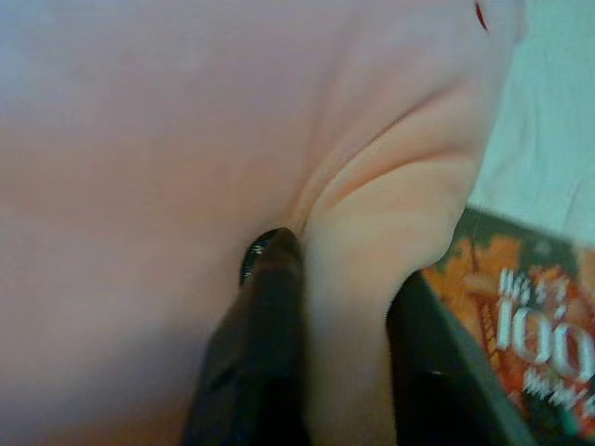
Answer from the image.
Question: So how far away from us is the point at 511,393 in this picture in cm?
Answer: That's 16.6 centimetres.

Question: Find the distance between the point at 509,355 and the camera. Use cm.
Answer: Roughly 17.5 centimetres.

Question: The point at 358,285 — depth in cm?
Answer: About 6.8 centimetres from the camera.

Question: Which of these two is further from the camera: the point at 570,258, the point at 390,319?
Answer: The point at 570,258, by depth.

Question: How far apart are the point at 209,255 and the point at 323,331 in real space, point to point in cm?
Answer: approx 4.2 centimetres

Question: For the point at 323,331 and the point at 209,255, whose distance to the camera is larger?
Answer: The point at 209,255 is deeper.

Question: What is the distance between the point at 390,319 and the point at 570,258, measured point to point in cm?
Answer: About 19.3 centimetres, straight-line.

